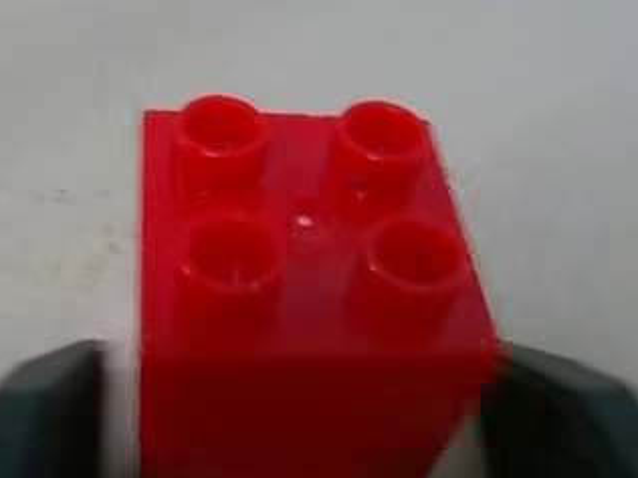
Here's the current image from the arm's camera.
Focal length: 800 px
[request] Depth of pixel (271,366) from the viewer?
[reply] It's roughly 7.0cm from the lens.
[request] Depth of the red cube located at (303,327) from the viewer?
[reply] It's roughly 7.2cm from the lens.
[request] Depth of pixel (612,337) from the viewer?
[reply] It's roughly 11.9cm from the lens.
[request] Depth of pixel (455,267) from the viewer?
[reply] It's roughly 7.4cm from the lens.
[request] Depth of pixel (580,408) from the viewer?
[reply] It's roughly 8.1cm from the lens.
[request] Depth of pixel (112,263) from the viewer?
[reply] It's roughly 11.7cm from the lens.
